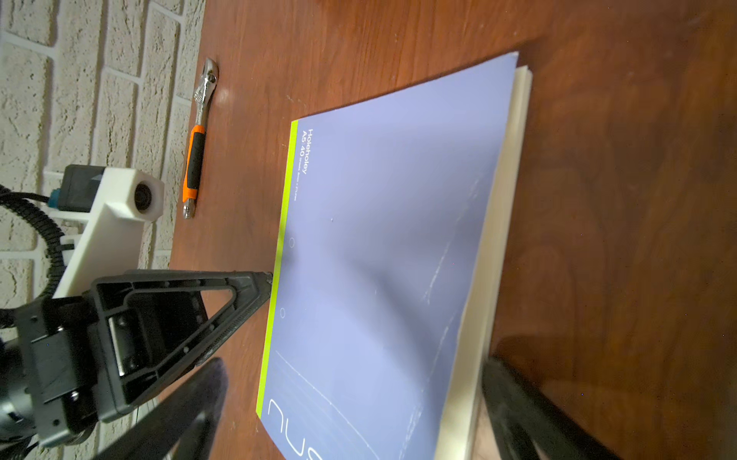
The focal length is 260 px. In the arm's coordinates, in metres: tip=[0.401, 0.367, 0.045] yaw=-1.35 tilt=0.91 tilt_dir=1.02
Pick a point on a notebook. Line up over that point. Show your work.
Notebook: pixel (403, 165)
Spot straight below the gripper: (403, 352)
Error right in the image ~ 0.002 m
Error up in the image ~ 0.082 m
Image right, in the arm's axes = (cos(yaw), sin(yaw)) = (cos(-1.35), sin(-1.35)) = (0.219, -0.976)
Image up, in the arm's axes = (-sin(yaw), cos(yaw)) = (0.976, 0.219)
Move = error right * image right + error up * image up = 0.002 * (0.219, -0.976) + 0.082 * (0.976, 0.219) = (0.080, 0.016) m
New position = tip + move = (0.401, 0.367) + (0.080, 0.016) = (0.481, 0.383) m
Distance to move = sqrt(0.080**2 + 0.016**2) = 0.082 m
Already lined up (within 0.02 m)? 0.082 >= 0.02, so no
